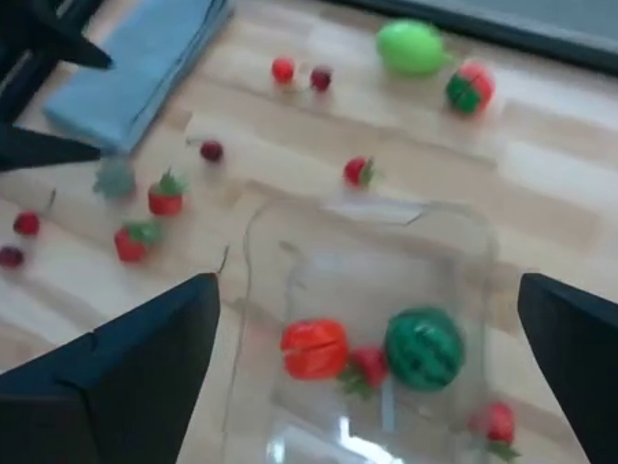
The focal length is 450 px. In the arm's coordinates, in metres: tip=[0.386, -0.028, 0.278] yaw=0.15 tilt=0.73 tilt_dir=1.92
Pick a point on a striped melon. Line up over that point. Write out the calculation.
Striped melon: at (425, 345)
Where the gripper would land: (409, 350)
Error right in the picture: about 0.011 m
Error up in the picture: about 0.003 m
Picture right, in the arm's axes = (cos(yaw), sin(yaw)) = (cos(0.15), sin(0.15)) = (0.989, 0.149)
Picture up, in the arm's axes = (-sin(yaw), cos(yaw)) = (-0.149, 0.989)
Move = error right * picture right + error up * picture up = 0.011 * (0.989, 0.149) + 0.003 * (-0.149, 0.989) = (0.010, 0.005) m
New position = tip + move = (0.386, -0.028) + (0.010, 0.005) = (0.396, -0.023) m
Length of the move = sqrt(0.010^2 + 0.005^2) = 0.011 m
Already lined up (within 0.02 m)? 0.011 < 0.02, so yes
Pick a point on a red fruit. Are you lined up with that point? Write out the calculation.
Red fruit: at (313, 346)
Where the gripper would land: (409, 350)
Error right in the picture: about -0.071 m
Error up in the picture: about 0.004 m
Picture right, in the arm's axes = (cos(yaw), sin(yaw)) = (cos(0.15), sin(0.15)) = (0.989, 0.149)
Picture up, in the arm's axes = (-sin(yaw), cos(yaw)) = (-0.149, 0.989)
Move = error right * picture right + error up * picture up = -0.071 * (0.989, 0.149) + 0.004 * (-0.149, 0.989) = (-0.071, -0.007) m
New position = tip + move = (0.386, -0.028) + (-0.071, -0.007) = (0.315, -0.035) m
Length of the move = sqrt((-0.071)^2 + (-0.007)^2) = 0.071 m
Lined up (within 0.02 m)? 0.071 >= 0.02, so no
